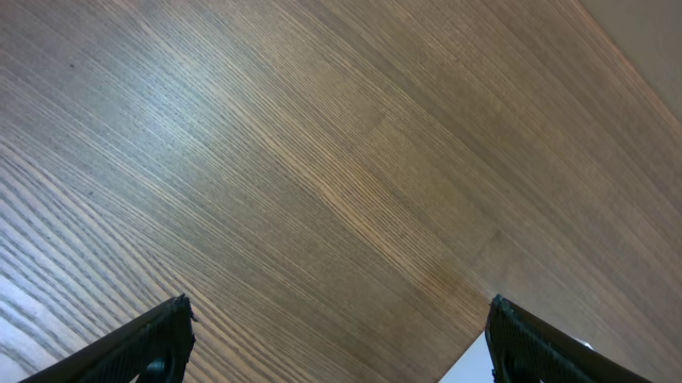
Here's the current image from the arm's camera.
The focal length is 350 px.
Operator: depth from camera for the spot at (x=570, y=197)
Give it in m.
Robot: 0.380
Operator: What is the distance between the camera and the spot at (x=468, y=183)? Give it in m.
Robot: 0.346
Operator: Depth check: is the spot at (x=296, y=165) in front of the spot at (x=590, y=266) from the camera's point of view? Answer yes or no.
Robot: Yes.
